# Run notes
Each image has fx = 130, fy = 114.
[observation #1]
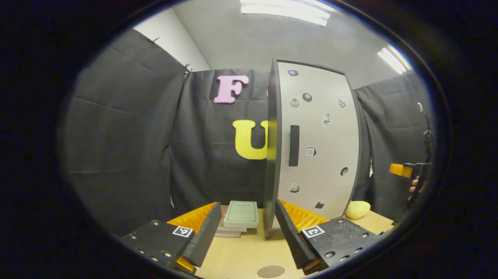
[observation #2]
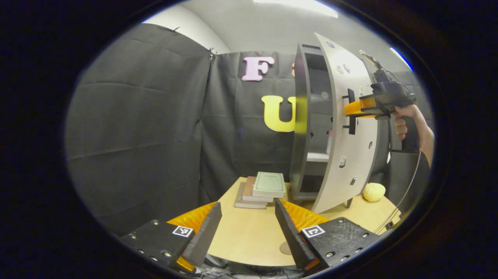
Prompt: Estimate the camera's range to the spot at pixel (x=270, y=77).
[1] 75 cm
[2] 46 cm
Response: 1

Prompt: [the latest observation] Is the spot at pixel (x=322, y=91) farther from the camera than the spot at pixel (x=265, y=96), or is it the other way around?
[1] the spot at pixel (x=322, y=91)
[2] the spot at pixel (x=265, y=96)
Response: 2

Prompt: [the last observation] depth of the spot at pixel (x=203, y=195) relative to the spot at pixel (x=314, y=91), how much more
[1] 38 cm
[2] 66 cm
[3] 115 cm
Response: 1

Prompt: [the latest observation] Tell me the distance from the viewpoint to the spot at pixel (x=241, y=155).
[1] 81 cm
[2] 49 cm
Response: 1

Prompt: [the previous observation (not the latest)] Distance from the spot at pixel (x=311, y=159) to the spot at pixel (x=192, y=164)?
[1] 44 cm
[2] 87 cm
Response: 2

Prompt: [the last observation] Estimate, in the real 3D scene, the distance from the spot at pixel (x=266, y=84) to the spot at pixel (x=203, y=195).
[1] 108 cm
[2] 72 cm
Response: 1

